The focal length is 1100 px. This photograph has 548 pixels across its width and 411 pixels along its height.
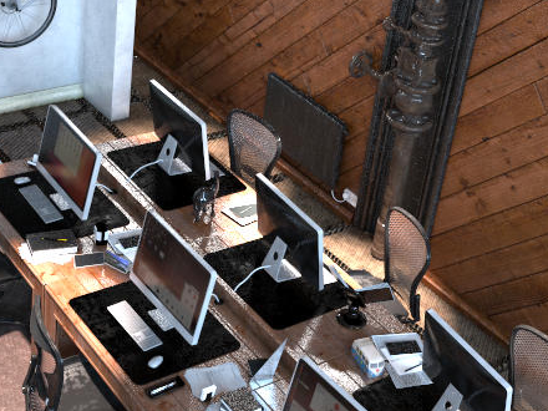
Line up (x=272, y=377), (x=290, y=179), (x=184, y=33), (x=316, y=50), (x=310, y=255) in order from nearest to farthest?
(x=272, y=377), (x=310, y=255), (x=316, y=50), (x=290, y=179), (x=184, y=33)

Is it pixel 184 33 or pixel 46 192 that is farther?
pixel 184 33

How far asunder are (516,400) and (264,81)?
4.04 metres

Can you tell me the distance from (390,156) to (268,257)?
2027 millimetres

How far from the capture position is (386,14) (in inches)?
322

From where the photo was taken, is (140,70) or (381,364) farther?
(140,70)

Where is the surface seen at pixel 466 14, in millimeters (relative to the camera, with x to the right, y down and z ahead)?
(1334, -1329, 7541)

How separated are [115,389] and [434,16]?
3.33m

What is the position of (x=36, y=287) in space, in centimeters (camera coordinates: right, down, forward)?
(-143, 49, 694)

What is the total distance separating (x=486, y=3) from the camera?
7334mm

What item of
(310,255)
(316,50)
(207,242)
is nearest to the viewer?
(310,255)

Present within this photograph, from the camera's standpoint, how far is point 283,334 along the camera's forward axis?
6.65 m

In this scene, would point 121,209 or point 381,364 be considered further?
point 121,209

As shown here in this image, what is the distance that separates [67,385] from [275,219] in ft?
5.15

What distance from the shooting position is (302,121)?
921cm

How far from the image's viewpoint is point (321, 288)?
6900 millimetres

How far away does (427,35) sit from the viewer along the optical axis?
7.66 m

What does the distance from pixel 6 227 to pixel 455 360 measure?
120 inches

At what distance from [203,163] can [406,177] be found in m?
1.60

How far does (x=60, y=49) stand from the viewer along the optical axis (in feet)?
32.9

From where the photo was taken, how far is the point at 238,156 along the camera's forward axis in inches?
332

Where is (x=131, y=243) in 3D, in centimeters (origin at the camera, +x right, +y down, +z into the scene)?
(-90, 24, 722)

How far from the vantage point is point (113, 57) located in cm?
973
